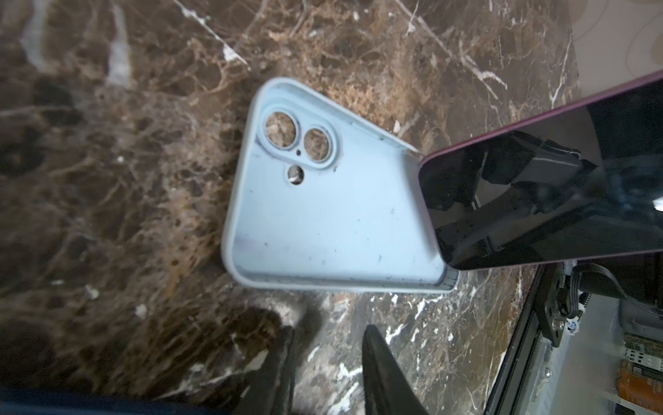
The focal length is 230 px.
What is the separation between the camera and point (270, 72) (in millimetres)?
97

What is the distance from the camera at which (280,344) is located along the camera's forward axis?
0.081m

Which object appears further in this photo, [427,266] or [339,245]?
[427,266]

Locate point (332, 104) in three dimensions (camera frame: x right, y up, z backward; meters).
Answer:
(0.002, 0.044, -0.107)

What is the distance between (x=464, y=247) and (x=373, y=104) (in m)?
0.091

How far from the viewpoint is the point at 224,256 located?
0.083 metres

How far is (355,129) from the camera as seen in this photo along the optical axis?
119 mm

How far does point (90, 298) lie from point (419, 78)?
0.603ft

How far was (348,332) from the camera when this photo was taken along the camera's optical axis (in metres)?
0.117

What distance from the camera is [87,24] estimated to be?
0.068m

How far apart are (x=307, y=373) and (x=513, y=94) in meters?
0.287

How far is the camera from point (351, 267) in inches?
4.57

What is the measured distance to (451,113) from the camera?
169mm

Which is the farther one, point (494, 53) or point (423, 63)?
point (494, 53)

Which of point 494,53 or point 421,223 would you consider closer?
point 421,223

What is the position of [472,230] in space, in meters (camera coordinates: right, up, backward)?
(0.079, -0.012, -0.127)

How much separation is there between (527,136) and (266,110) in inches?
4.53
